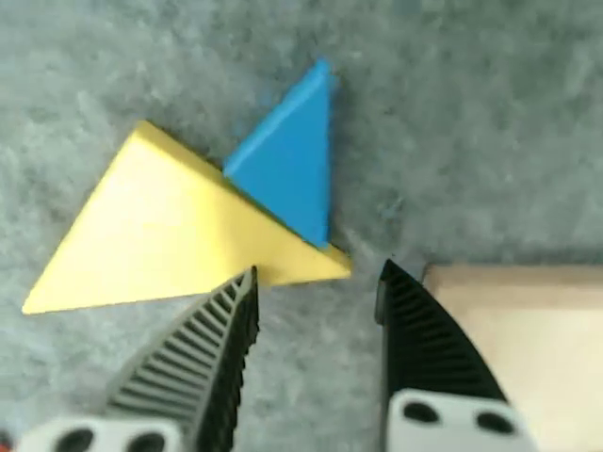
straight-line distance the yellow triangle @ x=180, y=231 to point x=356, y=167 (cm):
4.9
depth to the yellow triangle @ x=180, y=231 (cm):
11.2
est. distance the light blue triangle @ x=287, y=166 to point x=387, y=98 (cm):
2.8
point x=101, y=252 z distance from camera (cm):
11.4
nearer the camera, the light blue triangle @ x=287, y=166 or point x=317, y=363:
light blue triangle @ x=287, y=166
3D distance between point x=108, y=253 and point x=340, y=134 (cm):
6.9
point x=108, y=253 range from camera (cm):
11.5
